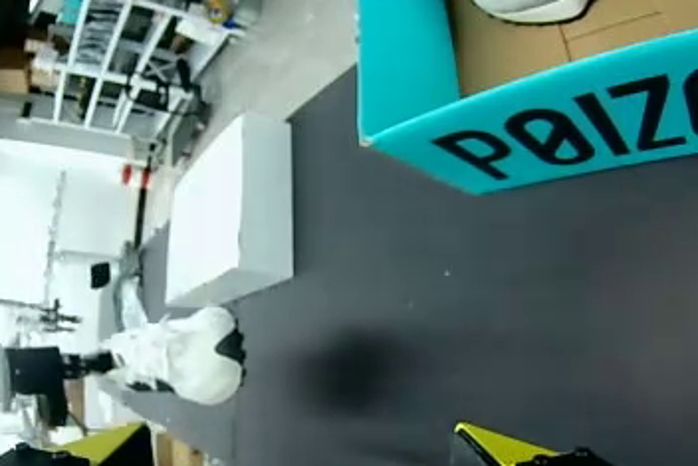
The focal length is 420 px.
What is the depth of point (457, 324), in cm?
41.0
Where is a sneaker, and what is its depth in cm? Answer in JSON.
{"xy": [189, 355], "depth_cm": 41.8}
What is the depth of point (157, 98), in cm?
395.7
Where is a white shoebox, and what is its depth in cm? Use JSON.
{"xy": [232, 201], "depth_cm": 66.2}
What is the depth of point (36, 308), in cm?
155.5
